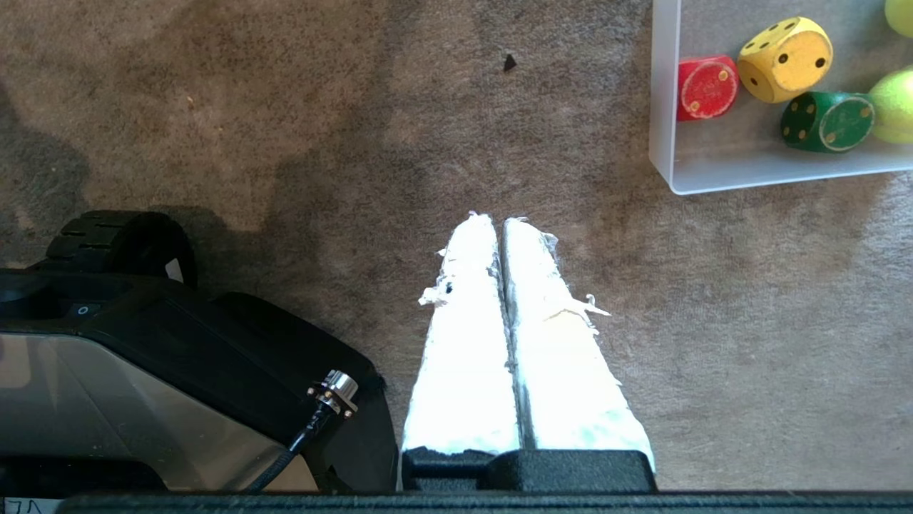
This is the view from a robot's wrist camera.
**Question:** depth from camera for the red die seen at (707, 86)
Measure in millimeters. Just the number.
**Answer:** 369

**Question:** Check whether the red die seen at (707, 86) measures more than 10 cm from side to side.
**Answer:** No

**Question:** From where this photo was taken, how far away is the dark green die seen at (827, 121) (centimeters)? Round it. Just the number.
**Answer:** 38

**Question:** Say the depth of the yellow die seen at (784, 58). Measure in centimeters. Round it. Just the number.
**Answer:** 36

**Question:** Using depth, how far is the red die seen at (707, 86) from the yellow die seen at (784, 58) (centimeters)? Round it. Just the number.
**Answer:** 6

